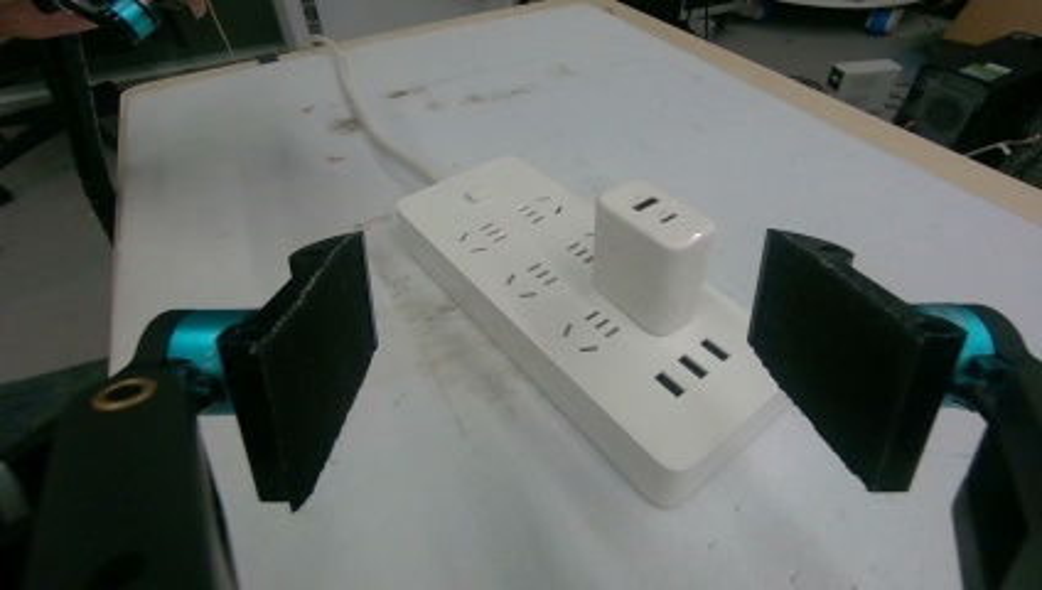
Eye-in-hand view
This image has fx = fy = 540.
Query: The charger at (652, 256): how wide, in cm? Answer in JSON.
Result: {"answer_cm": 5}
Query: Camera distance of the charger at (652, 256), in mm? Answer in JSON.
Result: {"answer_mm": 207}
